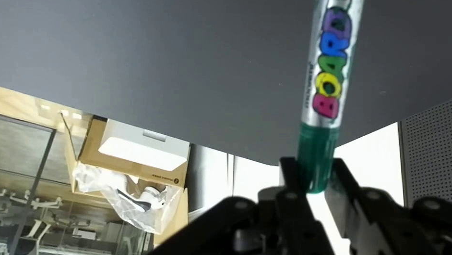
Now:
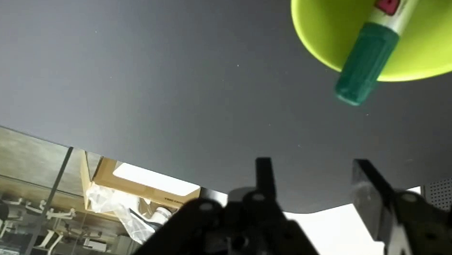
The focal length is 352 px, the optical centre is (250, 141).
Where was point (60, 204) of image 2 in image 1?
[46, 193]
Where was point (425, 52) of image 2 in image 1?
out of view
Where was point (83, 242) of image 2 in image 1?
[71, 231]
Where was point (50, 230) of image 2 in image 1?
[37, 220]
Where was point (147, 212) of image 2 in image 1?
[135, 192]
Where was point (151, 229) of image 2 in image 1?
[141, 209]
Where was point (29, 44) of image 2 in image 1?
out of view
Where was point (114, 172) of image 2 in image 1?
[100, 149]
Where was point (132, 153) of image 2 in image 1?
[117, 106]
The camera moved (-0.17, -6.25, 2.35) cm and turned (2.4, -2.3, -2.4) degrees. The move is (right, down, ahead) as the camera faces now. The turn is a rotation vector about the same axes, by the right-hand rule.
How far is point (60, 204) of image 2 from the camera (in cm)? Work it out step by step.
Match in image 1: (46, 193)
Lens distortion: small
With the camera's turn undone = (46, 193) rotated by (-2.4, 2.3, 2.4) degrees = (61, 199)
Disparity in y = 199 − 204 = -5 px, too small to triangulate
Estimated depth ≈ 484.1 cm
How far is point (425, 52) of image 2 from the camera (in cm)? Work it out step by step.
Match in image 1: out of view, so can't triangulate
Estimated depth ≈ 17.4 cm
